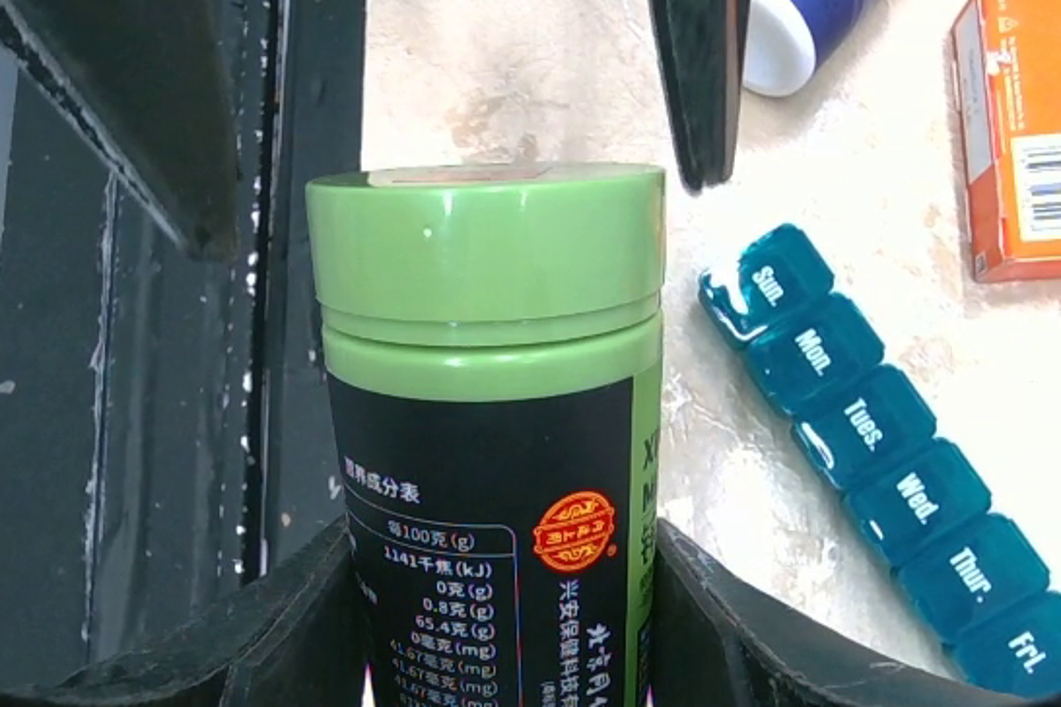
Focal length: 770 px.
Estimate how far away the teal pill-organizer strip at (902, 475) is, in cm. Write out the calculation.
Physical span: about 4.0 cm
Edge pixels: (849, 514), (950, 440)
Apparent span = sqrt((950 - 849)^2 + (514 - 440)^2) = 125 px
Distance from the camera = focal length * physical span / apparent span = 770 * 4.0 / 125 = 24.6 cm
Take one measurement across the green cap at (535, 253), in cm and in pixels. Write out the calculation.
Physical span: about 4.6 cm
Edge pixels: (312, 257), (664, 251)
Apparent span = sqrt((664 - 312)^2 + (257 - 251)^2) = 352 px
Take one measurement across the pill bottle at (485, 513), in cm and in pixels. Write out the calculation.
Physical span: about 4.5 cm
Edge pixels: (348, 513), (653, 513)
Apparent span = 653 - 348 = 305 px
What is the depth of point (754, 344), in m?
0.254
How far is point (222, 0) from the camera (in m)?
0.317
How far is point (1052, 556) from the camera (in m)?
0.257
